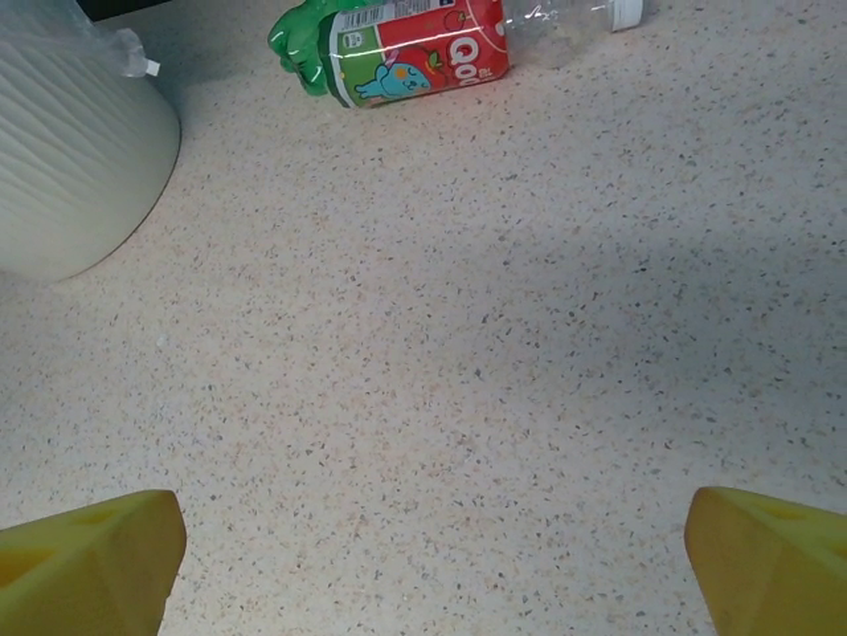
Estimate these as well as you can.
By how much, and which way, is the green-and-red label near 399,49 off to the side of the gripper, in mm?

left 20

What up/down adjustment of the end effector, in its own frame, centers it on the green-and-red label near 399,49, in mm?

up 83

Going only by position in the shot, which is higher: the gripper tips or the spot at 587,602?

the gripper tips

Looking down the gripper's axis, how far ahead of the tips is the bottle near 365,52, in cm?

31.1

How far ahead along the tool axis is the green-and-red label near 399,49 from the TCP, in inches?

12.1

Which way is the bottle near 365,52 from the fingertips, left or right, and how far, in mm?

left 42

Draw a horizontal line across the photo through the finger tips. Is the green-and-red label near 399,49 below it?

no

